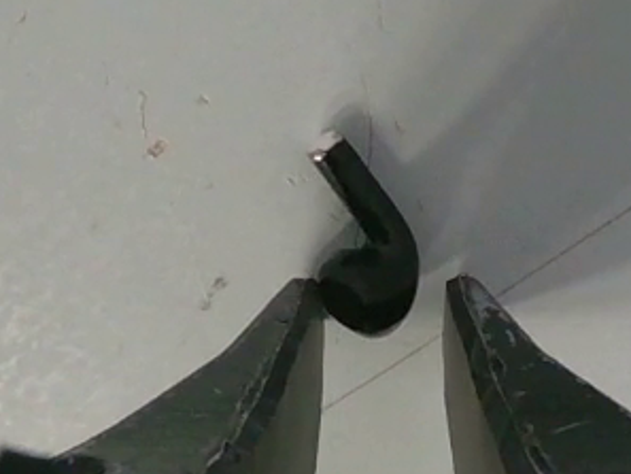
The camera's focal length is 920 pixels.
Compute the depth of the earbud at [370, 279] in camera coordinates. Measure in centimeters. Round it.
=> Approx. 15 centimeters.
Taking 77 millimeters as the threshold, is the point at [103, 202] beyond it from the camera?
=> Yep.
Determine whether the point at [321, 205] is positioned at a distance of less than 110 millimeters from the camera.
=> Nope.
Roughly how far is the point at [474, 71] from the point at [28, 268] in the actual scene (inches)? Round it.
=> Approx. 3 inches.
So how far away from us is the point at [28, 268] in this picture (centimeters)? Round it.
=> Approx. 15 centimeters.
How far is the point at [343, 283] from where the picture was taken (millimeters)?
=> Approx. 149 millimeters.
